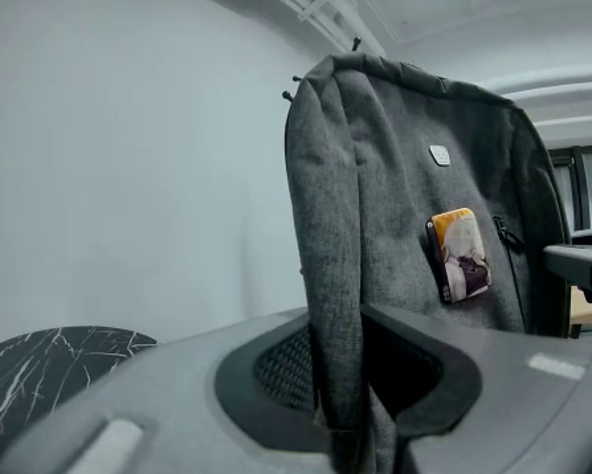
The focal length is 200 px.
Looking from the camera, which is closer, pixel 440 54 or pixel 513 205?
pixel 513 205

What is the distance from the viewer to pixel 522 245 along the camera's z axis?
117 mm

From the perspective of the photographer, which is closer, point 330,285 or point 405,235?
point 330,285

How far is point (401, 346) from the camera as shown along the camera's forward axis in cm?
6.7

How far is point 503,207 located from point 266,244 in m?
1.139

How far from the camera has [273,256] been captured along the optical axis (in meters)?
1.233

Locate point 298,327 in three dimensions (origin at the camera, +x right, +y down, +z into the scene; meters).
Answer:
(0.000, 0.040, 0.086)

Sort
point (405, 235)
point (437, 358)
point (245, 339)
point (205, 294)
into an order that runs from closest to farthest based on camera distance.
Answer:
point (437, 358) < point (245, 339) < point (405, 235) < point (205, 294)

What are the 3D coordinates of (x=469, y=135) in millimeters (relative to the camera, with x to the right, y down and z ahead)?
(169, -99, 134)

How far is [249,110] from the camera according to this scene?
108.3 cm

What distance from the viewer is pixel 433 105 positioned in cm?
13.8

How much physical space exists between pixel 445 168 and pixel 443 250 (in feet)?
0.239

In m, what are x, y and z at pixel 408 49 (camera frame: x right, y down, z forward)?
(1.028, -1.875, 1.256)

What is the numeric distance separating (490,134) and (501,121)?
21 millimetres

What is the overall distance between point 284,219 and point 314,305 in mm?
1194

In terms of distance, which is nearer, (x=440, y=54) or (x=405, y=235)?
(x=405, y=235)

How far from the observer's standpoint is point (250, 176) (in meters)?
1.127

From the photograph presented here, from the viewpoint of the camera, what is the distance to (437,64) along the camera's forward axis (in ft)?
3.557

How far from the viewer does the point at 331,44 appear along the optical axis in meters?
1.236

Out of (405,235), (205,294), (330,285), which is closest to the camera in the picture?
(330,285)

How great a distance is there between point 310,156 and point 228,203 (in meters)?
1.024

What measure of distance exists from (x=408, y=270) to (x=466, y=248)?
53 mm

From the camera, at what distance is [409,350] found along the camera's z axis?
0.063 metres
